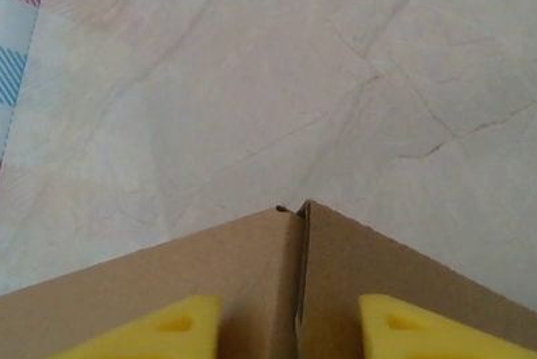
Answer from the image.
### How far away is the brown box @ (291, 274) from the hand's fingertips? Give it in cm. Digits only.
1.1

